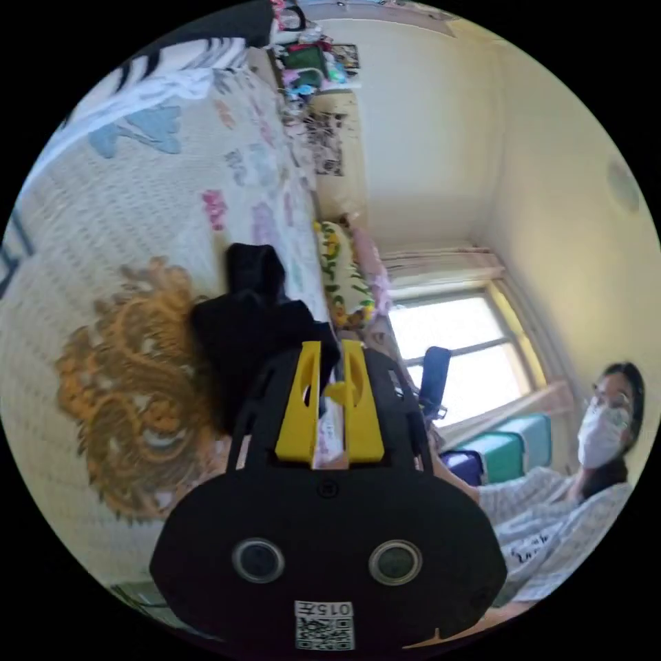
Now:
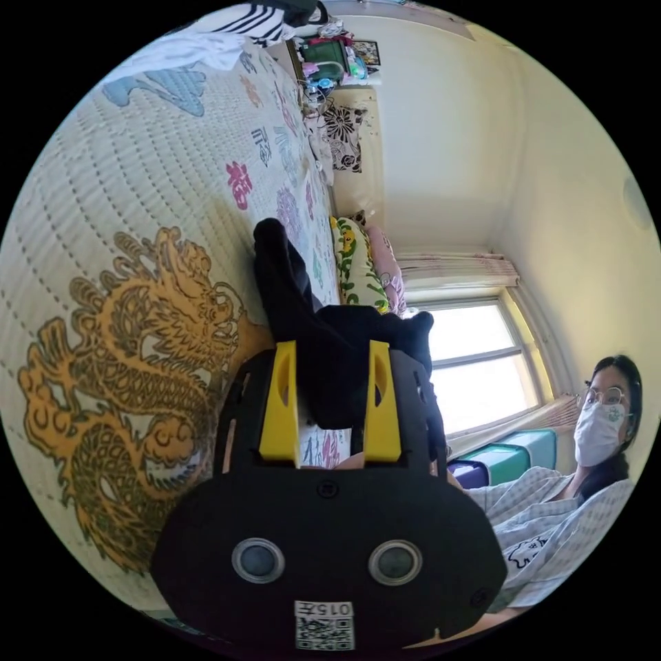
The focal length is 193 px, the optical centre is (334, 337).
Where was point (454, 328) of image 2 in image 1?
[442, 321]
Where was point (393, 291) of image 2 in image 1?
[378, 290]
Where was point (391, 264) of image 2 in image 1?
[375, 264]
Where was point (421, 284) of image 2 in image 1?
[406, 282]
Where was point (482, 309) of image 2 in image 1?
[468, 302]
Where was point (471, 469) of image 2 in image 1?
[465, 458]
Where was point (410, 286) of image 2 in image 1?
[395, 285]
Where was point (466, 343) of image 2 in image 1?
[455, 337]
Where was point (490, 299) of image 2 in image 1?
[476, 291]
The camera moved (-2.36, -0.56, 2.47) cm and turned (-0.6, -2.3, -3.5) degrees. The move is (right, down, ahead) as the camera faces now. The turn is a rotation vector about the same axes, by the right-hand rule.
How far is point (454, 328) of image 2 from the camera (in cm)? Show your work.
In image 1: (442, 321)
Lens distortion: too large to triangulate
Depth by eye ≈ 178.2 cm
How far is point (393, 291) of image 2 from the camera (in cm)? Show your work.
In image 1: (378, 290)
Lens distortion: small
With the camera's turn undone = (378, 290) rotated by (0.6, 2.3, 3.5) degrees = (389, 290)
Disparity in x = 389 − 393 = -4 px, too small to triangulate
Depth by eye ≈ 133.1 cm
